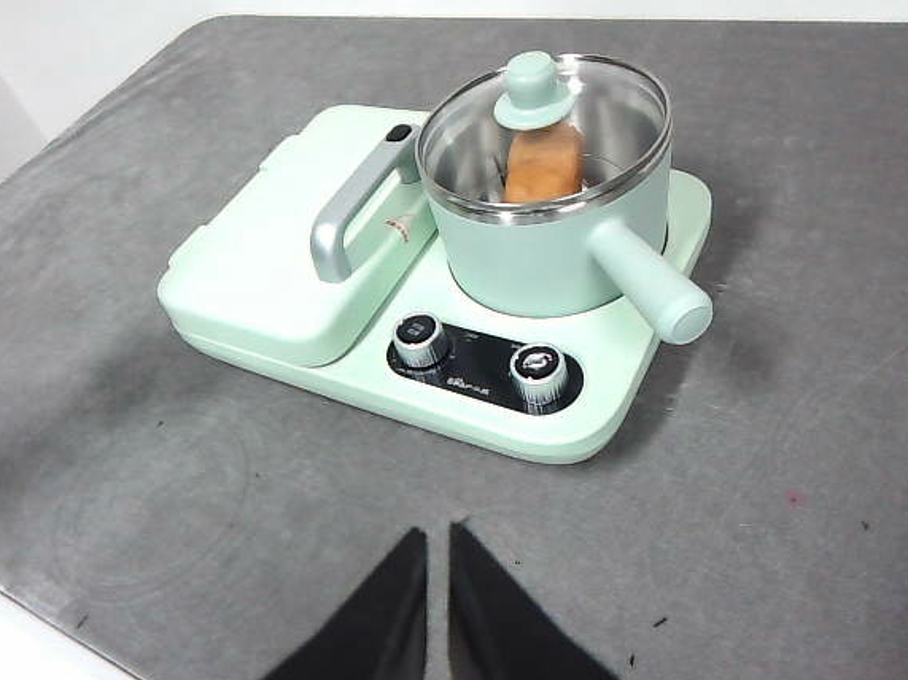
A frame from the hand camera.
(1) If the centre marker had to be moved to sit on the lid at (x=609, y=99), should the marker go right or left?
Solution: right
(2) If the camera panned left, would the lid's distance from the centre of the view grow?
Solution: yes
